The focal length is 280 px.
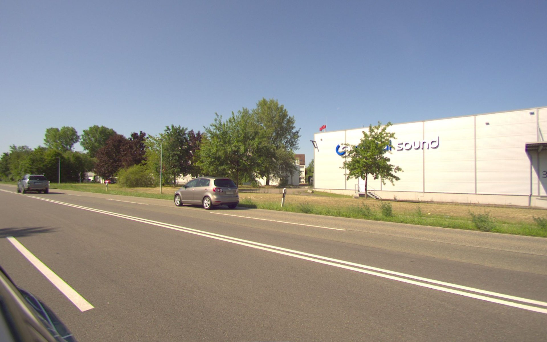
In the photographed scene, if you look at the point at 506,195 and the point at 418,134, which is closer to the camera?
the point at 506,195

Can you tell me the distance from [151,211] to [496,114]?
3402cm

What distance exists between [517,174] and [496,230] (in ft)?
87.4

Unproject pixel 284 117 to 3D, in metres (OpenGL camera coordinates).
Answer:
(3.01, 9.96, -55.58)

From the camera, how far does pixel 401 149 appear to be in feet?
116

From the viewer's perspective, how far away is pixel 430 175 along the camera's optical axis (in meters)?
33.1

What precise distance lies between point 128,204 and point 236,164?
16.9 meters

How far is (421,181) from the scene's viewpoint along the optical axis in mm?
33765

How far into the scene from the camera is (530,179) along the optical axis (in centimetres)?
2749

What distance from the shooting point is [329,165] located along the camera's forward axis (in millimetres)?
41891

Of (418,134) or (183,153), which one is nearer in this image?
(418,134)

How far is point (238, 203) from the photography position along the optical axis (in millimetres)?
12093

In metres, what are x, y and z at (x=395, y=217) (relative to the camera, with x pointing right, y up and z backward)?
(4.72, -1.73, -10.62)

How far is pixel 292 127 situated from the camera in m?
60.1

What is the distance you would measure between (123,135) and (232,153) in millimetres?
40767

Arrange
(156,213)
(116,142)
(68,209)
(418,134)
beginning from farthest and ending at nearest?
(116,142), (418,134), (68,209), (156,213)

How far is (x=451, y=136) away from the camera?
3189 cm

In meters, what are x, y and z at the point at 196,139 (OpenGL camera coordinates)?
(-14.40, 5.96, -56.33)

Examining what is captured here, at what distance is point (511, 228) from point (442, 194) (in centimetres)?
2688

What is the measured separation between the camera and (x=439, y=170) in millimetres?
32572

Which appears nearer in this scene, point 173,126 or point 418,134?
point 418,134

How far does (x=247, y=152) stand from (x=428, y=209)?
65.3 feet

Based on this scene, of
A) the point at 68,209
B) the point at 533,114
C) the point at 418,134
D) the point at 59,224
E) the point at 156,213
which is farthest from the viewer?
the point at 418,134
